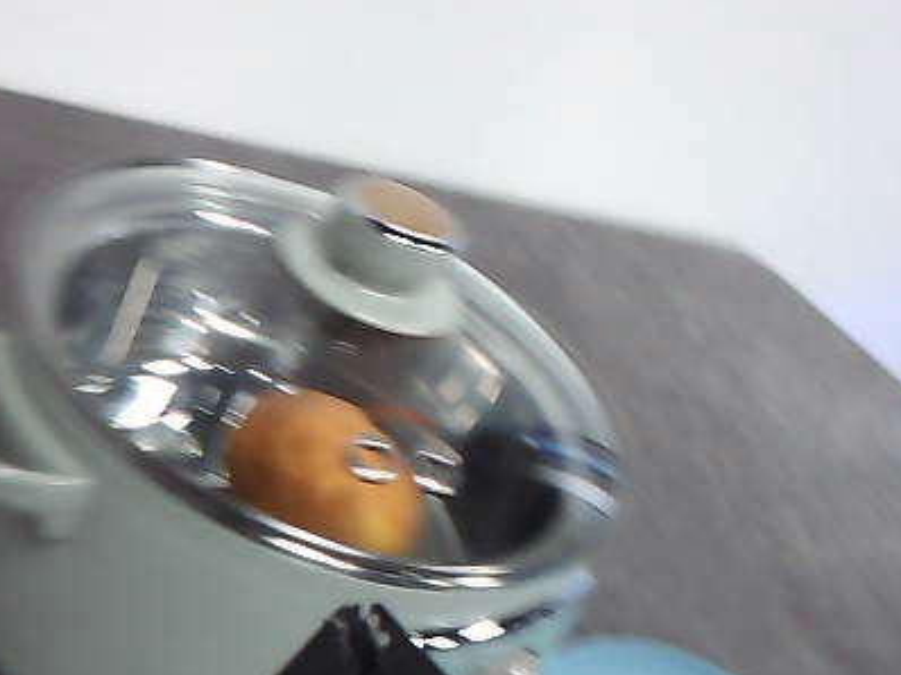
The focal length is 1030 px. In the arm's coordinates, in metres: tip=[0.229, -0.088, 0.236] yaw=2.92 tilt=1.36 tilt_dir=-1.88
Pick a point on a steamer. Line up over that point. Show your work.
Steamer: at (186, 569)
Going straight down, the gripper lands: below the image
Error right in the image ≈ -0.008 m
Error up in the image ≈ 0.127 m
Image right, in the arm's axes = (cos(yaw), sin(yaw)) = (cos(2.92), sin(2.92)) = (-0.976, 0.220)
Image up, in the arm's axes = (-sin(yaw), cos(yaw)) = (-0.220, -0.976)
Move = error right × image right + error up × image up = -0.008 × (-0.976, 0.220) + 0.127 × (-0.220, -0.976) = (-0.020, -0.126) m
Goal = tip + move = (0.229, -0.088) + (-0.020, -0.126) = (0.209, -0.214) m
Length of the move = √((-0.020)² + (-0.126)²) = 0.128 m
Already lined up (within 0.02 m)? 0.128 ≥ 0.02, so no
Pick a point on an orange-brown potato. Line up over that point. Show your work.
Orange-brown potato: at (324, 474)
Going straight down, the gripper lands: below the image
Error right in the image ≈ 0.035 m
Error up in the image ≈ 0.208 m
Image right, in the arm's axes = (cos(yaw), sin(yaw)) = (cos(2.92), sin(2.92)) = (-0.976, 0.220)
Image up, in the arm's axes = (-sin(yaw), cos(yaw)) = (-0.220, -0.976)
Move = error right × image right + error up × image up = 0.035 × (-0.976, 0.220) + 0.208 × (-0.220, -0.976) = (-0.080, -0.195) m
Goal = tip + move = (0.229, -0.088) + (-0.080, -0.195) = (0.149, -0.283) m
Length of the move = √((-0.080)² + (-0.195)²) = 0.211 m
Already lined up (within 0.02 m)? 0.211 ≥ 0.02, so no
